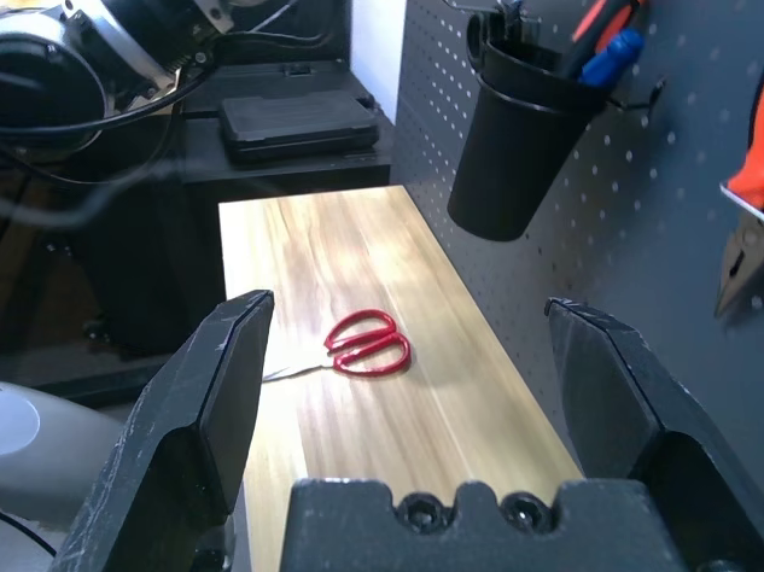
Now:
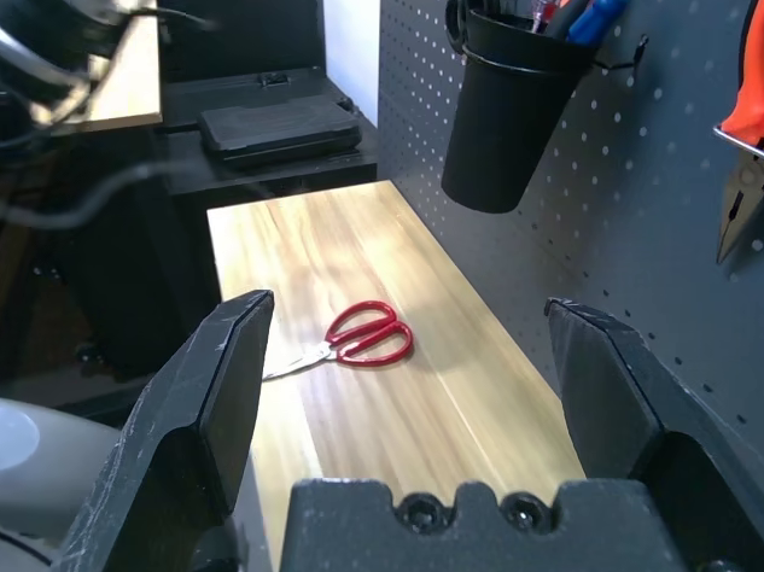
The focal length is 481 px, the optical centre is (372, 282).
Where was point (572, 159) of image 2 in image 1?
[581, 191]
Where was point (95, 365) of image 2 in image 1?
[102, 343]
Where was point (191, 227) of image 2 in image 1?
[200, 220]
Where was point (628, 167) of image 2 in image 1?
[636, 206]
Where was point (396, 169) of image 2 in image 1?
[410, 175]
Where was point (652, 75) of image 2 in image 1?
[666, 118]
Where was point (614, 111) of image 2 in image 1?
[627, 149]
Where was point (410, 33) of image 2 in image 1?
[433, 42]
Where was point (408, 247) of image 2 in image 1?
[415, 257]
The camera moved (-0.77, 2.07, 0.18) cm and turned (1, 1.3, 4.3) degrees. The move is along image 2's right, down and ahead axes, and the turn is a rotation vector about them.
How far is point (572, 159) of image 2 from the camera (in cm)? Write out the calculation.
Match in image 1: (581, 191)
Lens distortion: small
Corrected for the turn = (581, 191) rotated by (-1, -1.3, -4.3) degrees = (561, 186)
Disparity in y = 186 - 159 = 27 px
Pixels from centre = 186 - 282 = -96 px
Depth = (focal length × move down - pixels from centre × move ahead) / disparity = (481 × 2.07 - (-96) × 0.18) / 27 = (995.67 - (-17.28)) / 27 = 1012.95 / 27 = 37.5 cm
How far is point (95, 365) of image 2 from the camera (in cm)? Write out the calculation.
Match in image 1: (102, 343)
Lens distortion: small
Corrected for the turn = (102, 343) rotated by (-1, -1.3, -4.3) degrees = (92, 373)
Disparity in y = 373 - 365 = 8 px, too small to triangulate
Depth ≈ 120.8 cm
